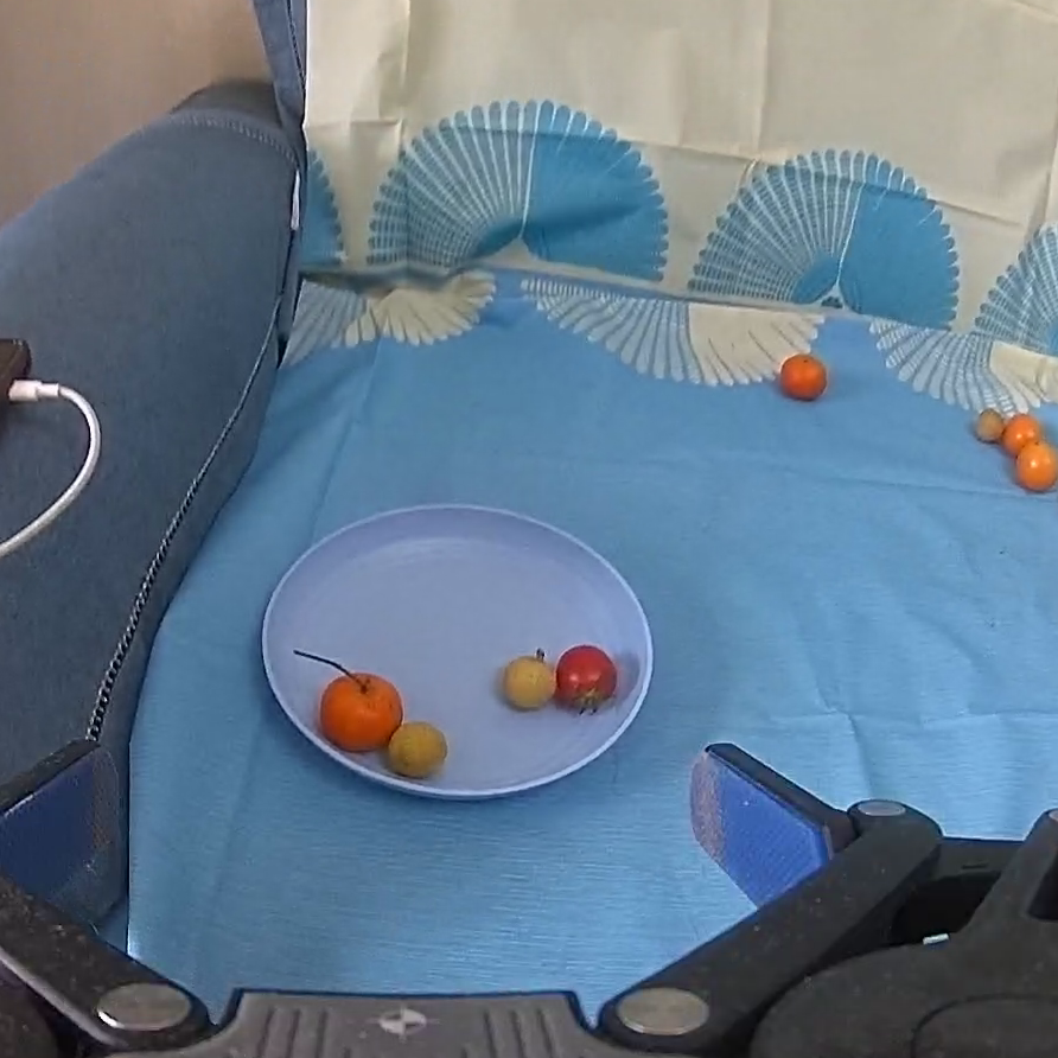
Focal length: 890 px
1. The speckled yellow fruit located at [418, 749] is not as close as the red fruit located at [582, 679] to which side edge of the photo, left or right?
right
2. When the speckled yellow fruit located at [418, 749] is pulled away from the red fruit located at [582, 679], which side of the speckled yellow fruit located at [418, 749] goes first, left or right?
left
